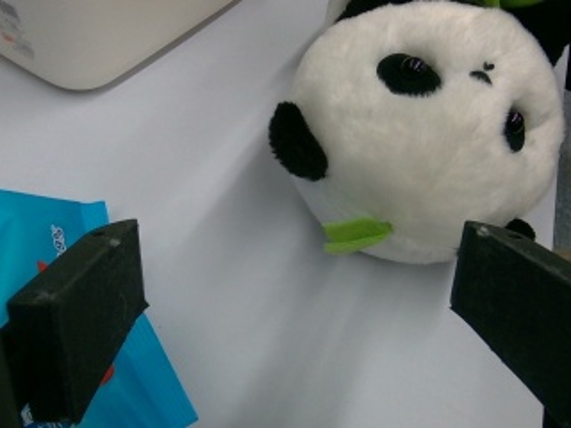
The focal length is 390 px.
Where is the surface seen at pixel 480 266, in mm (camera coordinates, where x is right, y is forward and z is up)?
(45, 92, -12)

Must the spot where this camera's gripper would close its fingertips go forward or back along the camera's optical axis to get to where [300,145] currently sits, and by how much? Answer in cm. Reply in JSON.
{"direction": "forward", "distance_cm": 5.7}

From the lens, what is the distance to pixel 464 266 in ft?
0.320

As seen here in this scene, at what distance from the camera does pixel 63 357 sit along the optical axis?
0.061 meters

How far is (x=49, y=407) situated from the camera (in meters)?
0.063

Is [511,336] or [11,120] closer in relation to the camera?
[511,336]

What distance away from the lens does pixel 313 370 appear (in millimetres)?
187

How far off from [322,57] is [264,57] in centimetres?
15.8

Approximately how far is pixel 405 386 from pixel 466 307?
11.1 centimetres

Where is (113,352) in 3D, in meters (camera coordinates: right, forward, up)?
(-0.037, 0.080, -0.029)

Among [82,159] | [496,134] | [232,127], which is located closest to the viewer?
[496,134]

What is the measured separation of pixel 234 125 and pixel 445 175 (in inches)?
6.26

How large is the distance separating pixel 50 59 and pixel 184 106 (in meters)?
0.088

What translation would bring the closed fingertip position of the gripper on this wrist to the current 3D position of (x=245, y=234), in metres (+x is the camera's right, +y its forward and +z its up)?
(-0.027, 0.110, -0.004)

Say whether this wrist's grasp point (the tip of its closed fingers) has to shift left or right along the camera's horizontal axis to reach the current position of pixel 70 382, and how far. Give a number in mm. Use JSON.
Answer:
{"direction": "left", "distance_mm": 40}

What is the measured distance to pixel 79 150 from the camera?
0.239 m

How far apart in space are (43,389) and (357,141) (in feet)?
0.449

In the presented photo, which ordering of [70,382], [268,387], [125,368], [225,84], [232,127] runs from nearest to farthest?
[70,382] < [125,368] < [268,387] < [232,127] < [225,84]

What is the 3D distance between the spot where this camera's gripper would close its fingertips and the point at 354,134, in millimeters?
69

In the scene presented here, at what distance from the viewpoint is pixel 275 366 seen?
0.185 meters

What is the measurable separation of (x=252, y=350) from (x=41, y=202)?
0.116 meters

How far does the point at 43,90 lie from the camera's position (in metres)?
0.263

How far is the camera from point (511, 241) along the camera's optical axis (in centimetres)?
8.6

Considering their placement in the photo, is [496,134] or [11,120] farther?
[11,120]

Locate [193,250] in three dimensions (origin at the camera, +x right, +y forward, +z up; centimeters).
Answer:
(-5.1, 21.3, -2.0)

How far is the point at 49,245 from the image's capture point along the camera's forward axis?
0.144 meters
